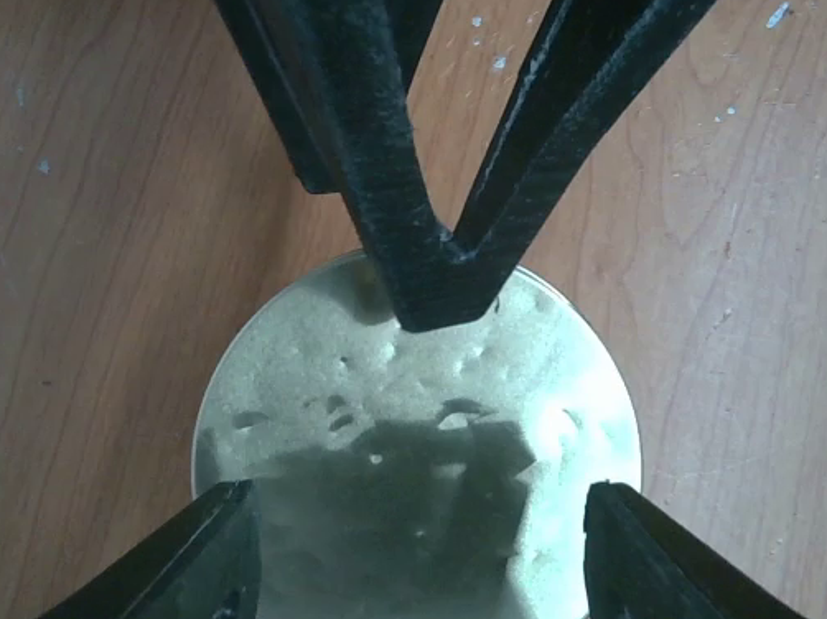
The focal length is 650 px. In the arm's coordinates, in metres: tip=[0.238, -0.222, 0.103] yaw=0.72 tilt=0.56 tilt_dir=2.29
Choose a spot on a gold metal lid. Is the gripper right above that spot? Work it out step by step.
Gold metal lid: at (424, 465)
Spot straight below the gripper: (425, 500)
Offset right in the picture ~ 0.000 m
Offset up in the picture ~ 0.006 m
Picture right, in the arm's axes = (cos(yaw), sin(yaw)) = (cos(0.72), sin(0.72)) = (0.752, 0.659)
Picture up, in the arm's axes = (-sin(yaw), cos(yaw)) = (-0.659, 0.752)
Move = offset right * picture right + offset up * picture up = 0.000 * (0.752, 0.659) + 0.006 * (-0.659, 0.752) = (-0.004, 0.005) m
Goal = tip + move = (0.238, -0.222) + (-0.004, 0.005) = (0.234, -0.217) m
Distance to move = sqrt((-0.004)**2 + 0.005**2) = 0.006 m
Lined up (within 0.02 m)? 0.006 < 0.02, so yes
